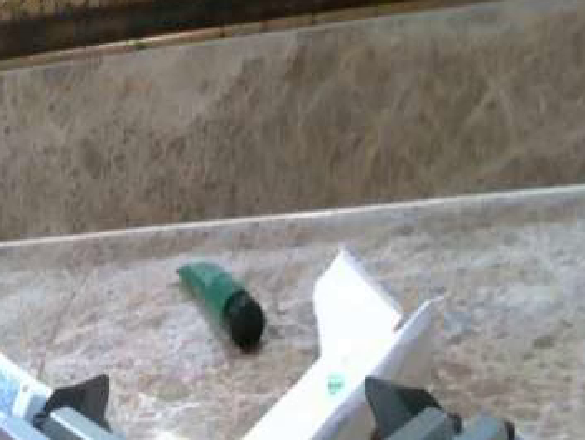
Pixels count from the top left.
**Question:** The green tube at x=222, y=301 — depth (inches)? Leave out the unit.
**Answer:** 13.8

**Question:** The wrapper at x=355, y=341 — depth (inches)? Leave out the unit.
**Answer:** 12.0

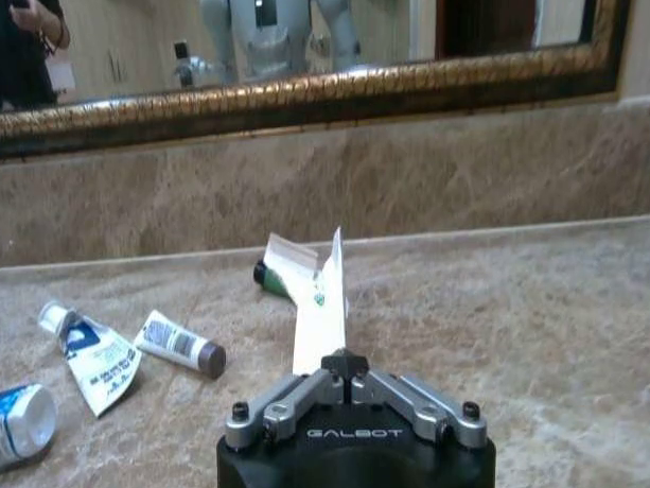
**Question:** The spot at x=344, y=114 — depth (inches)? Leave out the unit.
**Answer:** 18.7

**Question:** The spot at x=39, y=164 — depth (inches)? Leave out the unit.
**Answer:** 20.2

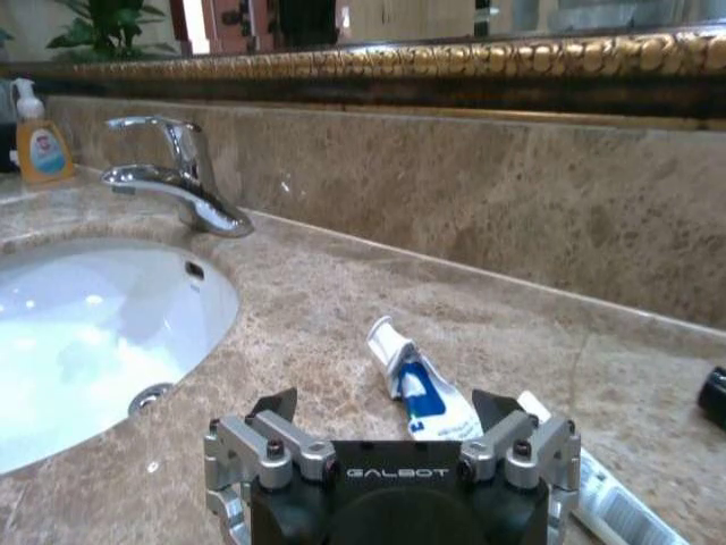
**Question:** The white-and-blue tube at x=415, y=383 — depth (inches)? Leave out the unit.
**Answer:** 9.9

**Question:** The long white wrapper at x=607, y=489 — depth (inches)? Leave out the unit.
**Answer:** 7.3

